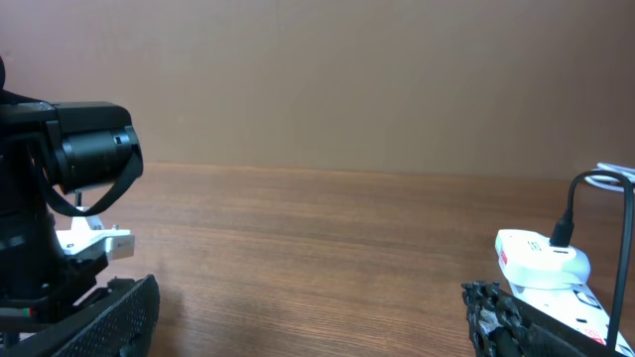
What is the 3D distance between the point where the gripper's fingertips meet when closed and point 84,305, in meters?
0.242

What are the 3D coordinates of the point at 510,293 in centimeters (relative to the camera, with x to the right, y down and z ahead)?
(20.6, 12.2, 33.6)

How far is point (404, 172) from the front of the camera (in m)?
0.617

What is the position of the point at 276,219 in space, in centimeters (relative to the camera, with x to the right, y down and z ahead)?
(-5.8, 6.4, 49.0)

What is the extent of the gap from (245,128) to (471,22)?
0.437 m

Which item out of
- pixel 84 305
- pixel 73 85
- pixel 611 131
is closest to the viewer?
pixel 84 305

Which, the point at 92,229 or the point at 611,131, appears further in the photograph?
the point at 611,131

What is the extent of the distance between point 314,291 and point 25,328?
0.789 ft

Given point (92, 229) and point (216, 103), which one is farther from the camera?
point (216, 103)

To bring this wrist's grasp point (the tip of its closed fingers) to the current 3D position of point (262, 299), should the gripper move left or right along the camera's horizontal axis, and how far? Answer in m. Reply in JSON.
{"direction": "left", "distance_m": 0.056}

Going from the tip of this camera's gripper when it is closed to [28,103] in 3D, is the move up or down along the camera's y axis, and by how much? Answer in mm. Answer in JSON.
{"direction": "up", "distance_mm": 88}

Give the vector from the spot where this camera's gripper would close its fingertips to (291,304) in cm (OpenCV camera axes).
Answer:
(-2.4, 9.9, 24.3)

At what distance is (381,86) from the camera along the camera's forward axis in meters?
0.560

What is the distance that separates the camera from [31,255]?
0.745 feet

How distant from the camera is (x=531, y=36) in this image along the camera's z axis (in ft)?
1.575

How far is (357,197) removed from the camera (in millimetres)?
539

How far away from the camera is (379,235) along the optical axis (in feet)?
1.443

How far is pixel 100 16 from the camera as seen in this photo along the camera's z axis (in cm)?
62.0

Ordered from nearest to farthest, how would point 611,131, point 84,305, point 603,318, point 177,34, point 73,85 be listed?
point 84,305 → point 603,318 → point 611,131 → point 177,34 → point 73,85

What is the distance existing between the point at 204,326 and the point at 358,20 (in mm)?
489

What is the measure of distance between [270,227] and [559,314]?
342mm

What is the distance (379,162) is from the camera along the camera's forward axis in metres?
0.619

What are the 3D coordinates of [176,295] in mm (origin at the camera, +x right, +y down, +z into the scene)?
(-154, 131, 357)

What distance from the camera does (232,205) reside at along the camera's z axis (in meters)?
0.536

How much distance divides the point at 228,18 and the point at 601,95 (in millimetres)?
621

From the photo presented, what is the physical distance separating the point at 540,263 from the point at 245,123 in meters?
0.531
